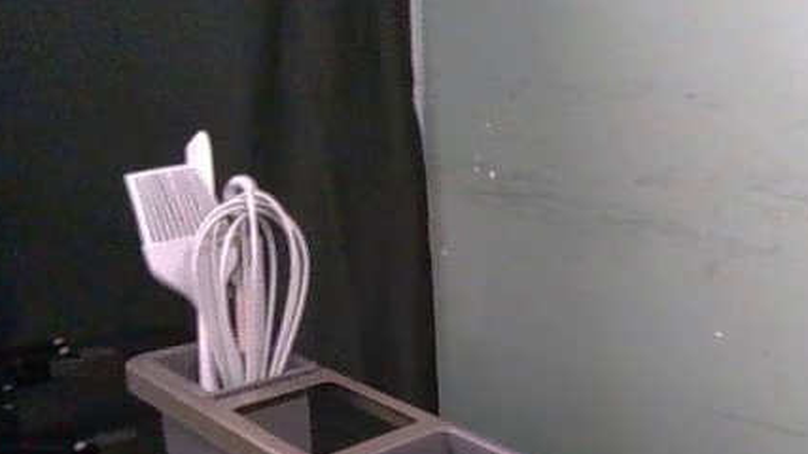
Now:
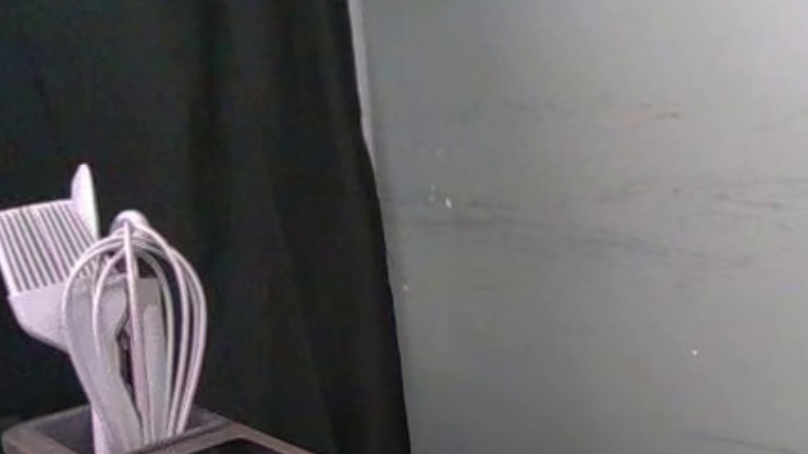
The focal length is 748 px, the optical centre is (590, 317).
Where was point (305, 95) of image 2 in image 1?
[362, 61]
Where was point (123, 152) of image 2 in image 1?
[191, 106]
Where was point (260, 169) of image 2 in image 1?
[315, 129]
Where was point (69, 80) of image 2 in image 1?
[146, 35]
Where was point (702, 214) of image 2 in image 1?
[737, 203]
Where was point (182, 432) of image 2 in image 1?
[282, 372]
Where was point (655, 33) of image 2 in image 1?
[705, 25]
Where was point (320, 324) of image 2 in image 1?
[362, 281]
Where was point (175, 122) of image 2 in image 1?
[239, 79]
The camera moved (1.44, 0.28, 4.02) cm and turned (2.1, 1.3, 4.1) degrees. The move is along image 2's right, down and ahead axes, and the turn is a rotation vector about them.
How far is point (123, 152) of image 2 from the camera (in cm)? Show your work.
Same point in image 1: (191, 106)
Lens distortion: small
Without the rotation = (191, 106) rotated by (-2.1, -1.3, -4.1) degrees = (159, 162)
Disparity in x = 159 − 123 = 36 px
Pixels from centre = 159 − 590 = -431 px
Depth = (focal length × move right − pixels from centre × move ahead) / disparity = (748 × 1.44 − (-431) × 4.02) / 36 = (1077.12 − (-1732.62)) / 36 = 2809.74 / 36 = 78.0 cm
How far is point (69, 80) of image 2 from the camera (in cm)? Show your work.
Same point in image 1: (146, 35)
Lens distortion: small
Without the rotation = (146, 35) rotated by (-2.1, -1.3, -4.1) degrees = (110, 95)
Disparity in x = 110 − 69 = 41 px
Pixels from centre = 110 − 590 = -480 px
Depth = (focal length × move right − pixels from centre × move ahead) / disparity = (748 × 1.44 − (-480) × 4.02) / 41 = (1077.12 − (-1929.6)) / 41 = 3006.72 / 41 = 73.3 cm
